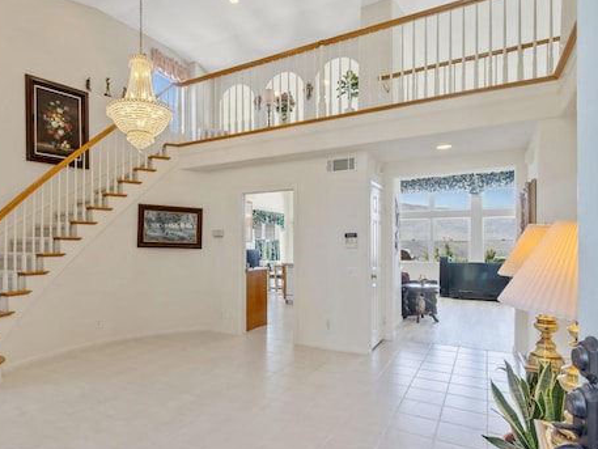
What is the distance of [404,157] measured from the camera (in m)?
5.60

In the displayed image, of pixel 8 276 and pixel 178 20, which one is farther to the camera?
pixel 178 20

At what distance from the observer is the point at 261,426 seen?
9.48ft

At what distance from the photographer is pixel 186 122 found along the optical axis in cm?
613

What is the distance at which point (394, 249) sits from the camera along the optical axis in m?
6.14

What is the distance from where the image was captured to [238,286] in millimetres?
5827

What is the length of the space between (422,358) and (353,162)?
2.60m

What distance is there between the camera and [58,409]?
2.95m

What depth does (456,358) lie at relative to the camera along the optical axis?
4.95 meters

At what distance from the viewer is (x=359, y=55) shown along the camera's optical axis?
199 inches

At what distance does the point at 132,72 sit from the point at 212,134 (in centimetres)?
265

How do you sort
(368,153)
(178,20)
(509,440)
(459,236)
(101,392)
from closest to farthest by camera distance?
(509,440), (101,392), (368,153), (178,20), (459,236)

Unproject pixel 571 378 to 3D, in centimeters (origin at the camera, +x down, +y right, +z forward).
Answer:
(65, 113, 173)

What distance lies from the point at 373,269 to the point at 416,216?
261 inches

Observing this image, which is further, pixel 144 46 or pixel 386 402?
pixel 144 46

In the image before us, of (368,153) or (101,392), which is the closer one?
(101,392)

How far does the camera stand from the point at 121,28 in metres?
6.32

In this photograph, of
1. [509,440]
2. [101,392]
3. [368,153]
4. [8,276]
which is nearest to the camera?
[509,440]

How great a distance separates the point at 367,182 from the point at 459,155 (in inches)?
58.5

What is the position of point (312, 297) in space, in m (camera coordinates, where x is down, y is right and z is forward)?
(1.03, 0.16, 5.32)

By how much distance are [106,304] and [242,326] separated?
204 centimetres

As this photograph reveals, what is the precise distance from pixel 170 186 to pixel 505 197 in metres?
8.72

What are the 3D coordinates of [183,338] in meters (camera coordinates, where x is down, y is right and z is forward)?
(1.69, -1.72, 5.39)
